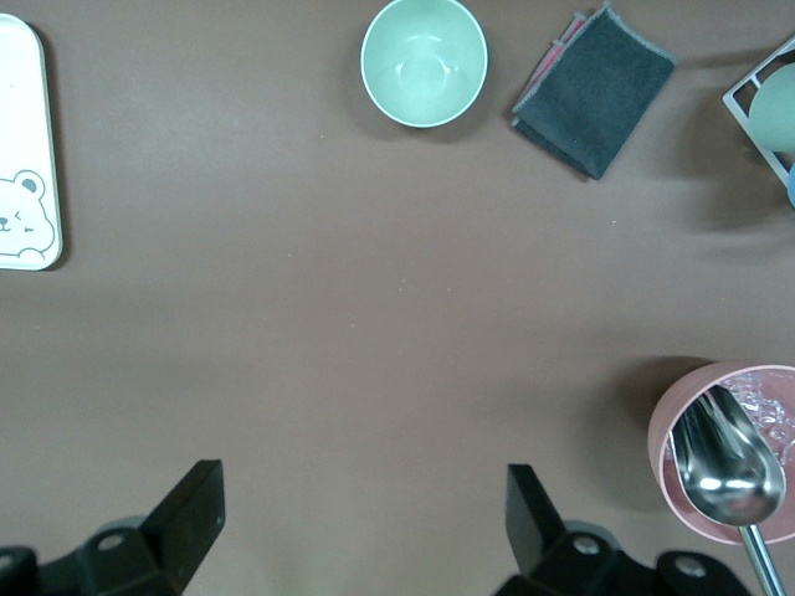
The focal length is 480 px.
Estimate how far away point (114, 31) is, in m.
0.506
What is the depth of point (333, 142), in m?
0.521
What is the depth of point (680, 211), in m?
0.524
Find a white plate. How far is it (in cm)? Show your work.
Position in the image: (31, 241)
Opposite edges: (31, 30), (31, 268)
Span in pixels = 268 - 30 = 238 px
Physical span ≈ 25.5 cm
Depth = focal length * physical span / span in pixels = 480 * 25.5 / 238 = 51.4 cm
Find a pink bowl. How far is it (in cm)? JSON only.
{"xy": [776, 378], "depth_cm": 50.7}
